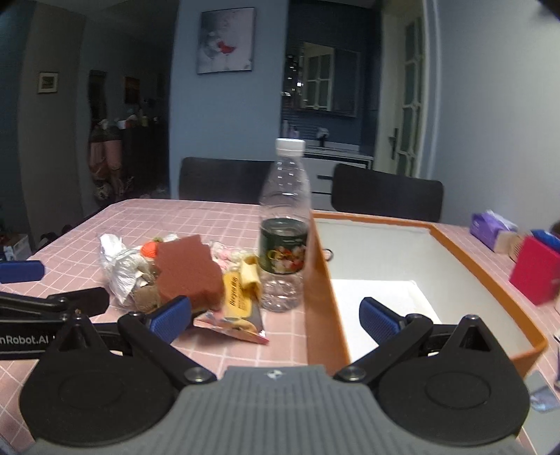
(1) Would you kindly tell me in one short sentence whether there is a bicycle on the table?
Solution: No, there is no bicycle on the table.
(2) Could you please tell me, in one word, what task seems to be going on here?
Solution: Sorting
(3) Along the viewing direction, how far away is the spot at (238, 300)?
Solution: ~12.5 inches
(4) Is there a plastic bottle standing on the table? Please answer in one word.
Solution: Yes
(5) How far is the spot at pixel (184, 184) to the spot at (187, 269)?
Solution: ~24.4 inches
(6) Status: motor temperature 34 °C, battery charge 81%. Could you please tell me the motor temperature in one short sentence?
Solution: The motor temperature is 34 °C.
